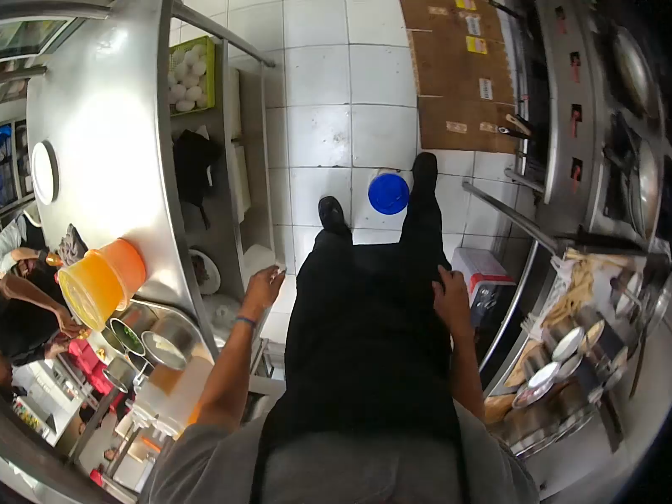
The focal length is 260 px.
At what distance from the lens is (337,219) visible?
3.977 feet

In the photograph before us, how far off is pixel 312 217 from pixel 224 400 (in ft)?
3.227

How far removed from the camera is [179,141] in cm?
62.4

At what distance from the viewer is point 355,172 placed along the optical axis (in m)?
1.141

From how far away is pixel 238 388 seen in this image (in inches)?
15.64

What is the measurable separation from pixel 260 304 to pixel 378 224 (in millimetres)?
840

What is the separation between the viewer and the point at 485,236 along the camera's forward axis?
1.184 meters

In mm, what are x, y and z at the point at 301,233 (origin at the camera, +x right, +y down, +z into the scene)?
(-173, -92, 1303)

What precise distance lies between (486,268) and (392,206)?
52.8cm

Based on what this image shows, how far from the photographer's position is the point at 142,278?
0.437 meters

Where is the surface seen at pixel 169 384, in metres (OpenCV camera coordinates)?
(-0.384, 0.324, 0.463)

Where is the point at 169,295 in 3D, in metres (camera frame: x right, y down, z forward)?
(-0.357, 0.098, 0.472)

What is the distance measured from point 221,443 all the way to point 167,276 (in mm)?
377

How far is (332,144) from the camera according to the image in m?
1.091

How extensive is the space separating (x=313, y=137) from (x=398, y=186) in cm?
44.5

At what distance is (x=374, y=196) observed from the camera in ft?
3.210

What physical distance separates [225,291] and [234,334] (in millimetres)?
464

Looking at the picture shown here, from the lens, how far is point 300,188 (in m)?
1.197
